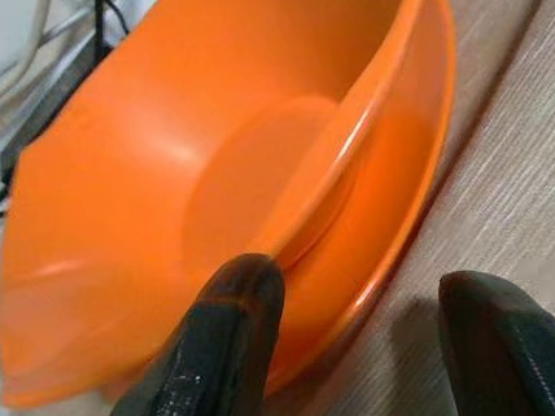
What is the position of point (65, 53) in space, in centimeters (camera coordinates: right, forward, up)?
(-16.4, 43.4, 11.9)

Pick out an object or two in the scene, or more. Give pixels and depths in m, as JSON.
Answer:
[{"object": "bowl", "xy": [219, 147], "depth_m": 0.255}]

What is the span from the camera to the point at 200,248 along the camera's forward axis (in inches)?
9.09

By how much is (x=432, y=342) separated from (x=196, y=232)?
14.8 cm

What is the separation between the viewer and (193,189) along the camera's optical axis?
254 millimetres

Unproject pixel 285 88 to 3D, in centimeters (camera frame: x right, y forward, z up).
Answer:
(0.4, 23.7, 5.2)

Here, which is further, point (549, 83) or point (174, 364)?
point (549, 83)

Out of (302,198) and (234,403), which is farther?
(302,198)

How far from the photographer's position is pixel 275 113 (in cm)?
23.9

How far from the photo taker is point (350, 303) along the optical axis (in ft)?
0.429

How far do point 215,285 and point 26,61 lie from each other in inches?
15.92

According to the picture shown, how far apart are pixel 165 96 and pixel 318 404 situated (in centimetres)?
18.3

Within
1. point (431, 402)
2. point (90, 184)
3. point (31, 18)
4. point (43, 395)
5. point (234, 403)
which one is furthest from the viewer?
point (31, 18)

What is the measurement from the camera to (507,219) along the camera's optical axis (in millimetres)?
114

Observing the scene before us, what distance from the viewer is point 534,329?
0.068 m

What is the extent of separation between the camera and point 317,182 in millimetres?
113

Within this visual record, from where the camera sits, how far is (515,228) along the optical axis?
0.113 meters

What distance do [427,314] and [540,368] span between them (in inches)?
1.89
